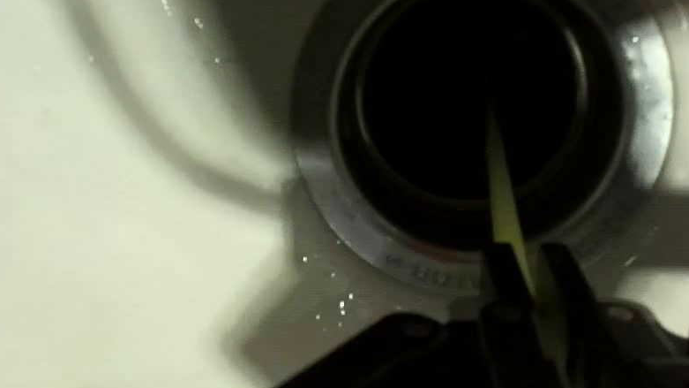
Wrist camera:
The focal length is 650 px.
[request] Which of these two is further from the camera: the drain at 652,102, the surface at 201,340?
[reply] the surface at 201,340
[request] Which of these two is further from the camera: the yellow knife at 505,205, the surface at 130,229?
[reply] the surface at 130,229
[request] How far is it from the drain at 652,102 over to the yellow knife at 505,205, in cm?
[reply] around 5.5cm
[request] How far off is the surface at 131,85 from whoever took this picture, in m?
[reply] around 0.195m
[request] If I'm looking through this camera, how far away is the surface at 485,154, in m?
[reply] around 0.191m
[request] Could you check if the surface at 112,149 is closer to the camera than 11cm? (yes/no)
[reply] no
